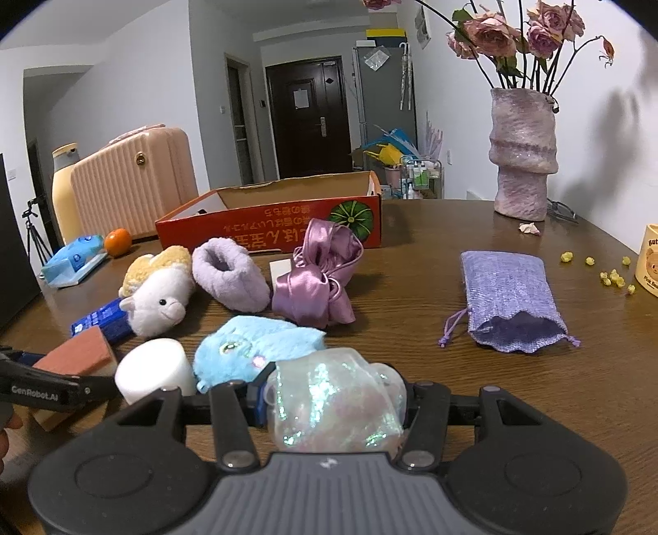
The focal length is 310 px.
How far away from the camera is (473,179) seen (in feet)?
4.15

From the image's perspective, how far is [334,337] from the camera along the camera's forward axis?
0.24 metres

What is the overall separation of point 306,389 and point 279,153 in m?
4.96

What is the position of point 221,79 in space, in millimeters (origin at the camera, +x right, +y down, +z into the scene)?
(-1175, -2352, 2547)

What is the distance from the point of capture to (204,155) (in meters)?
2.45

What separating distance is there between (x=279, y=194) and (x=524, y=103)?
1.591ft

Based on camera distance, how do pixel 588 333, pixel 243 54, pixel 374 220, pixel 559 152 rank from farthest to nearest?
1. pixel 243 54
2. pixel 559 152
3. pixel 374 220
4. pixel 588 333

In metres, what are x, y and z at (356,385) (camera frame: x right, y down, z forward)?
(0.008, 0.028, 0.093)

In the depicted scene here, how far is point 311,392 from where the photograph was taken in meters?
0.09

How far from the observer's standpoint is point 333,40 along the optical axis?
3334 millimetres

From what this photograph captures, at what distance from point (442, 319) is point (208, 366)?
0.606 ft

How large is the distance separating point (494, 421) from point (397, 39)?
3.31 m

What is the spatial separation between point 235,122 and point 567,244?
3.84m

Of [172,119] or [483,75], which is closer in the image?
[483,75]

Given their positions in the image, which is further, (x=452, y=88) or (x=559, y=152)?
(x=452, y=88)

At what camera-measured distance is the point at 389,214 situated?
1.682 ft

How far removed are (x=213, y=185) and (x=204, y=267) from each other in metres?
2.82

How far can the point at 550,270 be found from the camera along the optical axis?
0.980 ft

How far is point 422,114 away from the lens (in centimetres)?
217.5

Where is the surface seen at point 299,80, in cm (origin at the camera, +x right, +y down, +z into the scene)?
(-46.5, -326.9, 376.2)

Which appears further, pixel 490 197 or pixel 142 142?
pixel 490 197

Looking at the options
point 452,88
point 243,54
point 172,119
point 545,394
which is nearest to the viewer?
point 545,394

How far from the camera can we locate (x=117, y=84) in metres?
1.99
